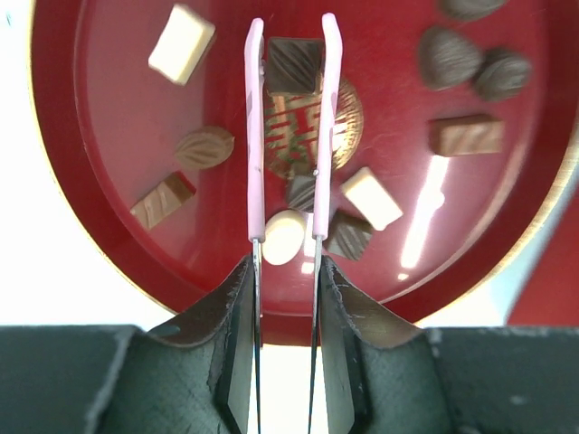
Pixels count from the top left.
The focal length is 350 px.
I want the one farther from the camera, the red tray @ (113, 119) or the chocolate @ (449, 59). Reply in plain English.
It would be the red tray.
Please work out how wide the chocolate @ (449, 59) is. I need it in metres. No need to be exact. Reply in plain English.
It's about 0.03 meters across.
